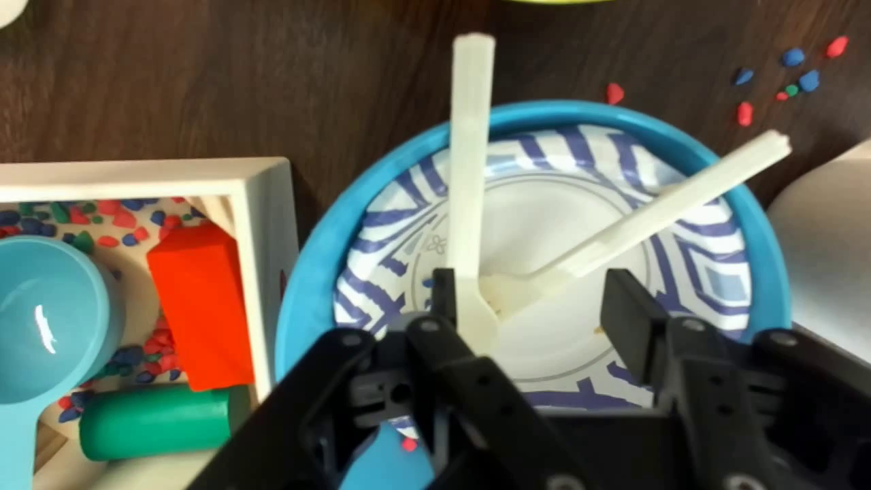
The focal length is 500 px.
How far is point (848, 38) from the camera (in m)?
0.210
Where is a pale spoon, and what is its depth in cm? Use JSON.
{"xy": [469, 150], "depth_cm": 14.4}
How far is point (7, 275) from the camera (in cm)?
18.9
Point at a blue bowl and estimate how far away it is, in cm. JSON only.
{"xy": [305, 300], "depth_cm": 15.9}
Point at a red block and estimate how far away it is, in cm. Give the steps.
Location: (201, 307)
Edges: (188, 227), (214, 388)
Apparent size = sqrt((214 - 188)**2 + (388 - 227)**2) = 163 px
Actual size ~ 6.4 cm
Depth = focal length * actual size / apparent size = 500 * 6.4 / 163 = 19.6 cm
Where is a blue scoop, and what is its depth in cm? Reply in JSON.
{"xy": [51, 307], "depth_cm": 18.9}
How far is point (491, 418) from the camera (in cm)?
8.6
